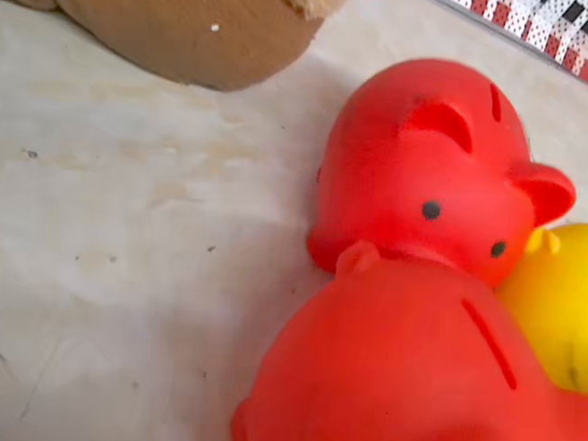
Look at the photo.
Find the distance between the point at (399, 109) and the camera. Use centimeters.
Looks like 25.3 cm.
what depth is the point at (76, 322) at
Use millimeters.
About 239 mm from the camera.
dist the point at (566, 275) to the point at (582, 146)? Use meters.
roughly 0.313 m
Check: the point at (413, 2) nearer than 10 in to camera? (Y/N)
N
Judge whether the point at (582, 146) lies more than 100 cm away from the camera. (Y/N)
N
